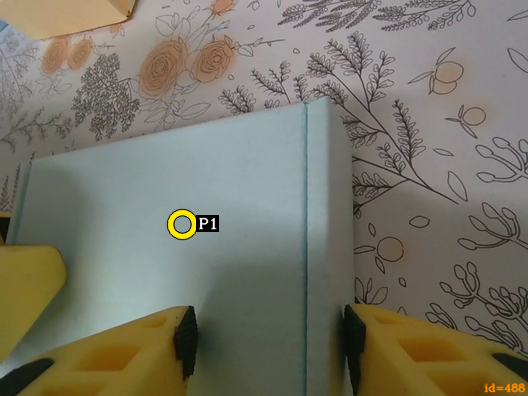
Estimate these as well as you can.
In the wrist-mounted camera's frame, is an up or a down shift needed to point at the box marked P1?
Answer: up
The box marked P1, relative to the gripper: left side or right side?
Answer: left
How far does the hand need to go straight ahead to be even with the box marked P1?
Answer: 2cm
